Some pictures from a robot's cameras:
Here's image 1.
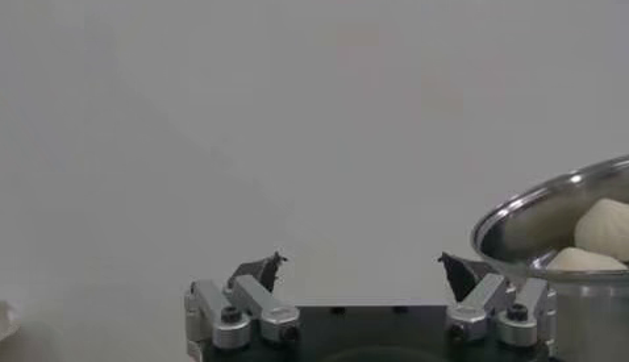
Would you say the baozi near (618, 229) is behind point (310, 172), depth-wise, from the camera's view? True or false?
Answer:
False.
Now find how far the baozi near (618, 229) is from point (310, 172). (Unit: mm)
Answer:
About 387 mm apart.
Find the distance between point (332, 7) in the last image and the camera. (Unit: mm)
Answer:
It's roughly 611 mm from the lens.
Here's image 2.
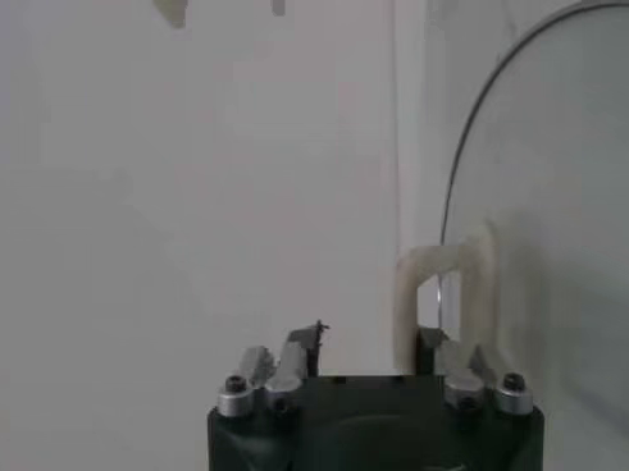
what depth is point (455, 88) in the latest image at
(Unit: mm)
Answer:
It's roughly 312 mm from the lens.
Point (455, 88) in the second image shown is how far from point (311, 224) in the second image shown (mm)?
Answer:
Looks like 251 mm.
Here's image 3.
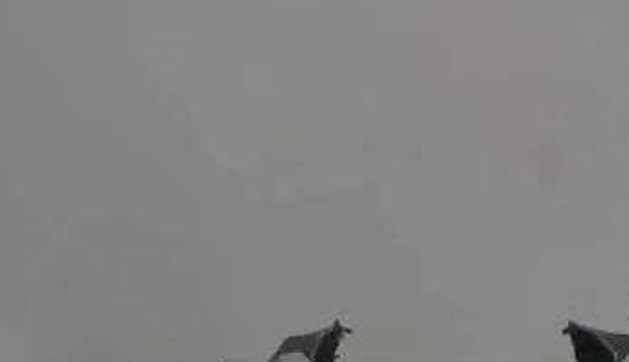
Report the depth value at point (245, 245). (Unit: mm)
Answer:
I'd say 660 mm.
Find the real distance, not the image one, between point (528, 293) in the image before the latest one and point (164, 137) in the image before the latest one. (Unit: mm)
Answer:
About 436 mm, straight-line.
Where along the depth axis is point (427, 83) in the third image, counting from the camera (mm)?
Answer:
About 620 mm.
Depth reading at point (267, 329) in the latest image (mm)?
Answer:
661 mm from the camera.
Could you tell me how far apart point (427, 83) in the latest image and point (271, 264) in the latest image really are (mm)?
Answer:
approx 250 mm
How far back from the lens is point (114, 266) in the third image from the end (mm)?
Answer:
659 mm.
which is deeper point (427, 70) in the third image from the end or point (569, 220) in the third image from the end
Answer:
Point (427, 70) in the third image from the end is more distant.
